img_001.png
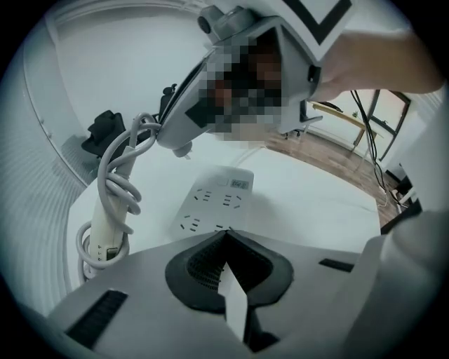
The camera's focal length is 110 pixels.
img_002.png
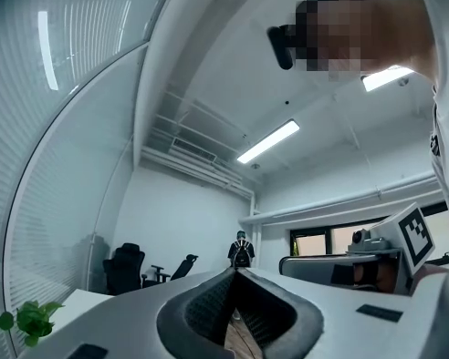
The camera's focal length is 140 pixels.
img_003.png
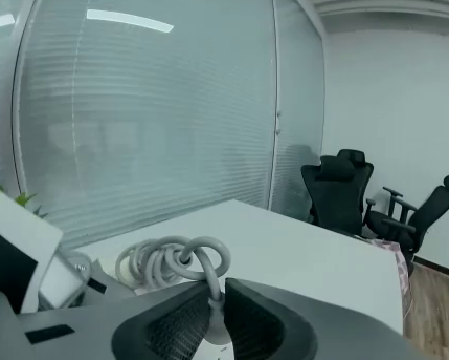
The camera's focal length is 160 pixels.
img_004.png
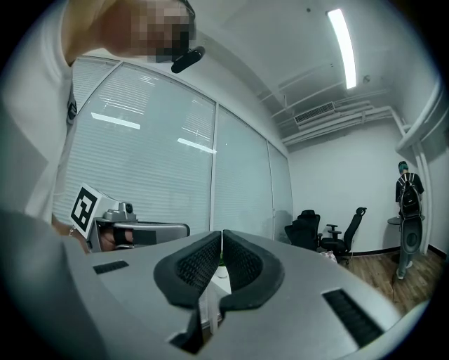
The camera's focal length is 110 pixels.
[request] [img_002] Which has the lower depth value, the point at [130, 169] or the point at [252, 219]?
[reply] the point at [130, 169]
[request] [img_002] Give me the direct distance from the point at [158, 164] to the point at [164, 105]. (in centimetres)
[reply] about 125.9 cm
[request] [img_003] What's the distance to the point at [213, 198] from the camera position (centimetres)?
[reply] about 65.9 cm
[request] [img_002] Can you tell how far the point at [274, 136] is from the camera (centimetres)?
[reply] about 191.3 cm
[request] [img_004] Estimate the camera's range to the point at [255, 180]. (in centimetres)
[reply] about 131.7 cm
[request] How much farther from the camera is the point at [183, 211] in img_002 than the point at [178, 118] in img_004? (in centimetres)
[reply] 212.5 cm
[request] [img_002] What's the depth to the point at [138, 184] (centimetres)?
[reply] about 257.5 cm
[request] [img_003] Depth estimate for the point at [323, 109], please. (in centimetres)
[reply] about 160.0 cm
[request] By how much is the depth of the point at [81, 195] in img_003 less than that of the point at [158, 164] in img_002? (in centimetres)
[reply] 265.2 cm
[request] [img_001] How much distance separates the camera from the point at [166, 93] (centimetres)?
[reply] about 137.2 cm
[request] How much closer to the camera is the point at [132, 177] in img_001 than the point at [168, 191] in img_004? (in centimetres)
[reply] 42.7 cm
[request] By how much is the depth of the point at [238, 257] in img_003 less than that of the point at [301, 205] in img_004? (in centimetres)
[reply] 188.2 cm
